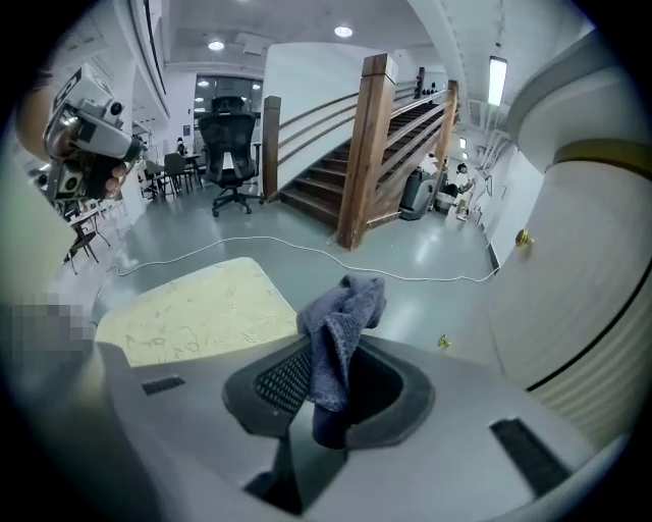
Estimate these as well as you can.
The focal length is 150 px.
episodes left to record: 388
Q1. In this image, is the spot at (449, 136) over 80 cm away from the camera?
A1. Yes

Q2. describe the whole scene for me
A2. A wide fisheye camera looks across a grey-floored indoor room, with a bluish-grey cloth at a dark gripper-like part in the foreground and a pale, cream-coloured surface beside it. A wooden staircase rises in the middle, with a black office chair to its left and more chairs and tables further back. A white cable runs across the floor, and a hand holds a metallic device at the upper left.

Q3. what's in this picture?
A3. A fisheye view of an indoor space with a blue-grey cloth in the foreground, a wooden staircase behind it and a black office chair nearby.

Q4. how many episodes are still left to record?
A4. 388 episodes

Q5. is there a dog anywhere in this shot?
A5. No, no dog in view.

